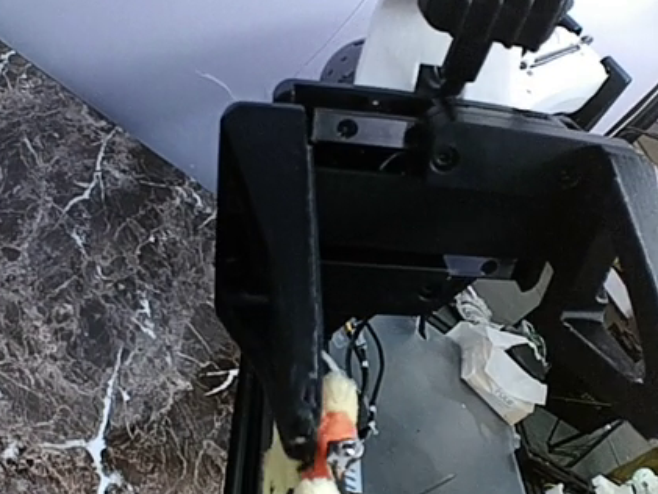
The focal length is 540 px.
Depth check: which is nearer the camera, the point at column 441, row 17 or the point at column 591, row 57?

the point at column 441, row 17

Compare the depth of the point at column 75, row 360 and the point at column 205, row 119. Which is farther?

the point at column 205, row 119

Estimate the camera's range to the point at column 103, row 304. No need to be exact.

approx. 44 centimetres

